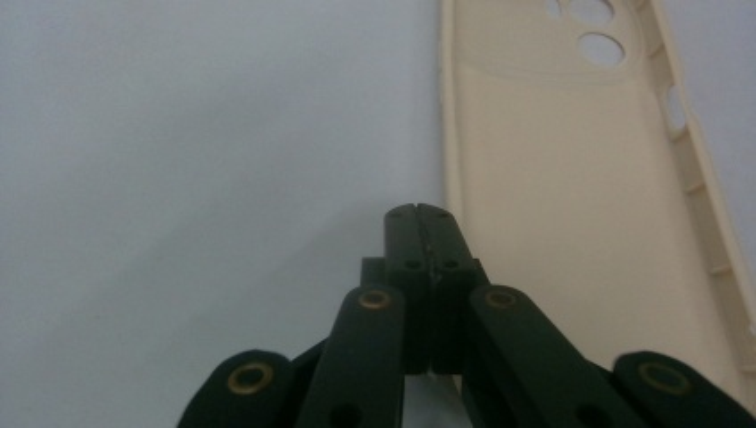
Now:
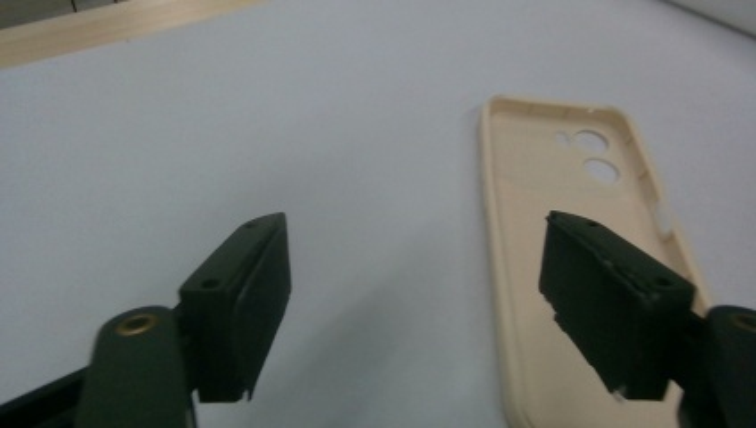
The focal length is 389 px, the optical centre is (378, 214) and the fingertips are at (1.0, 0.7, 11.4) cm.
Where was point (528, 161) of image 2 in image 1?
[504, 40]
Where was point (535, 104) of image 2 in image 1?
out of view
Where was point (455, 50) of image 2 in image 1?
out of view
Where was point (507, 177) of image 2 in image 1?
[472, 61]
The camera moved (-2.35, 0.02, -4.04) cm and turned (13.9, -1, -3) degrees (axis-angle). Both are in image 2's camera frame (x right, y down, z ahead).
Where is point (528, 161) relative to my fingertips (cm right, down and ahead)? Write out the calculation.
Same point in image 1: (504, 40)
Lens distortion: small
Without the rotation = (504, 40) rotated by (-13.9, 1, 3) degrees = (508, 150)
Parallax in x = 508 - 528 = -20 px
Pixels from centre = 508 - 378 = 130 px
Depth = (focal length · move right - pixels from centre · move ahead) / parallax = (389 · (-2.35) - 130 · (-4.04)) / (-20) = (-914.15 - (-525.2)) / (-20) = -388.95 / (-20) = 19.4 cm
Right of the camera = (x - centre x) · depth / focal length = (528 - 378) · 19.4 / 389 = 7.5 cm
Down from the camera = (y - centre y) · depth / focal length = (161 - 214) · 19.4 / 389 = -2.6 cm
From the fingertips = (right, down, depth) - fingertips = (7.5, -2.6, 19.4) - (1.0, 0.7, 11.4) = (6.5, -3.3, 8.0) cm
Between the fingers? no
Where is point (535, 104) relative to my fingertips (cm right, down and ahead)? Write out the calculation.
Same point in image 1: out of view, so can't triangulate
Depth by eye ≈ 21.5 cm
Right of the camera = (x - centre x) · depth / focal length = (535 - 378) · 21.5 / 389 = 8.7 cm
Down from the camera = (y - centre y) · depth / focal length = (104 - 214) · 21.5 / 389 = -6.1 cm
From the fingertips = (right, down, depth) - fingertips = (8.7, -6.1, 21.5) - (1.0, 0.7, 11.4) = (7.7, -6.8, 10.1) cm
Between the fingers? no
